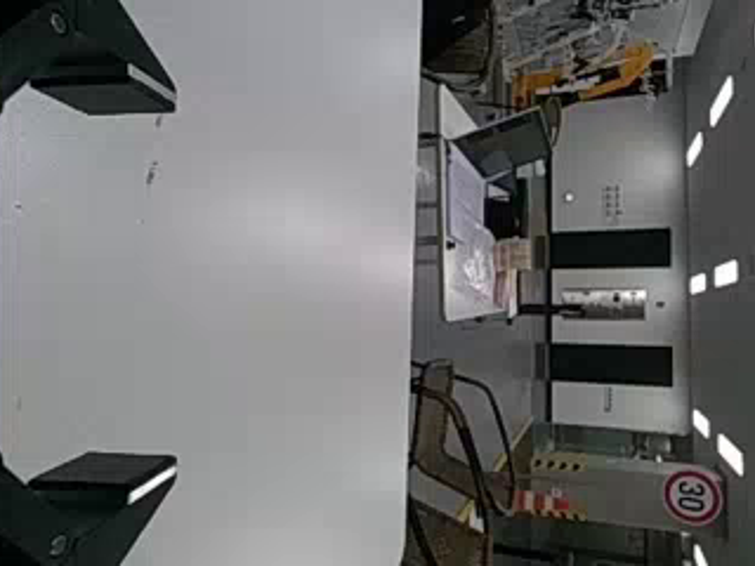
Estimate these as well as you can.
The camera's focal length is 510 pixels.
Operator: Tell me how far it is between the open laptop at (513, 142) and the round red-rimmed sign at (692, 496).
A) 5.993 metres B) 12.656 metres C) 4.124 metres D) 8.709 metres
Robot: C)
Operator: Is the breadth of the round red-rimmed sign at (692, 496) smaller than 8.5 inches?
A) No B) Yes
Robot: A)
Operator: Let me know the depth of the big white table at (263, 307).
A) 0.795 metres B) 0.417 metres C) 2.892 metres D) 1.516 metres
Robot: B)
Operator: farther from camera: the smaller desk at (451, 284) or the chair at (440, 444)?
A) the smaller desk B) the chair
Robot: B)
